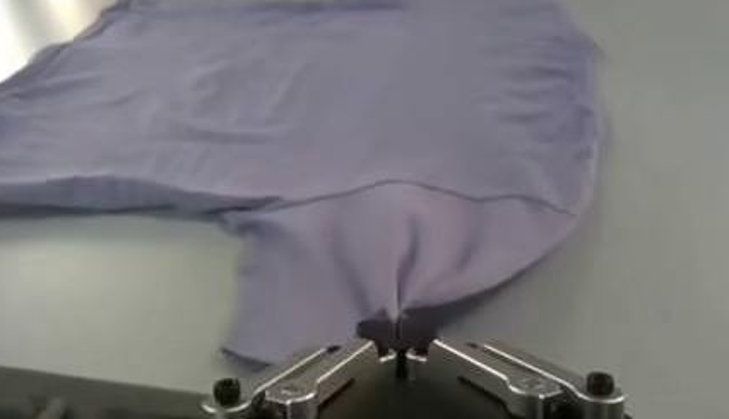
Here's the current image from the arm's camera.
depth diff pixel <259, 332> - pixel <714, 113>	-11 cm
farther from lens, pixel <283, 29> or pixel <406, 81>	Pixel <283, 29>
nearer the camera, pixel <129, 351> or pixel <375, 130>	Pixel <129, 351>
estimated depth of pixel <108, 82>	56 cm
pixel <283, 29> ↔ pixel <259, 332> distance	41 cm
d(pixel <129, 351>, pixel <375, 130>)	23 cm
